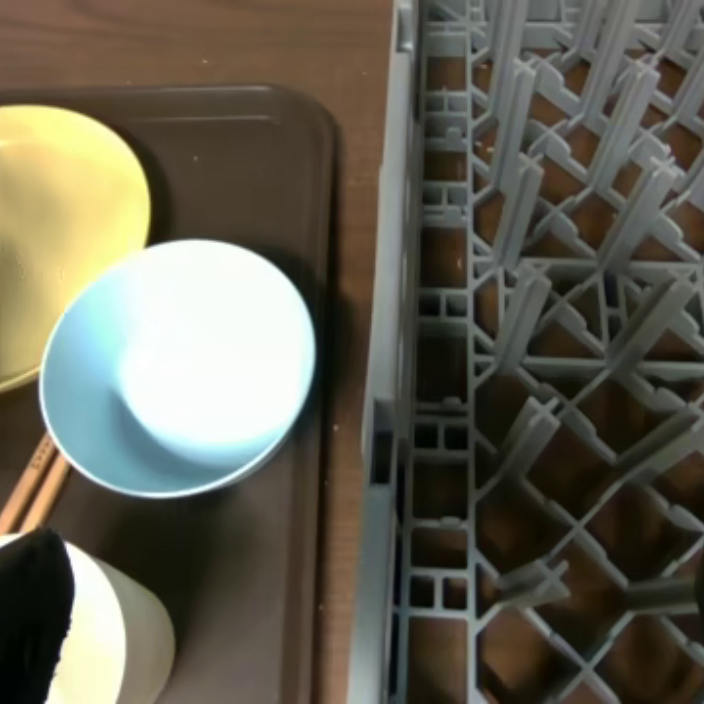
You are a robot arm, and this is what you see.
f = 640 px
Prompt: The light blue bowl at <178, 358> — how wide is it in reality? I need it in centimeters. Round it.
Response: ~12 cm

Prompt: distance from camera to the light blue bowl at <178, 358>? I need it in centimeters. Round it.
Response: ~31 cm

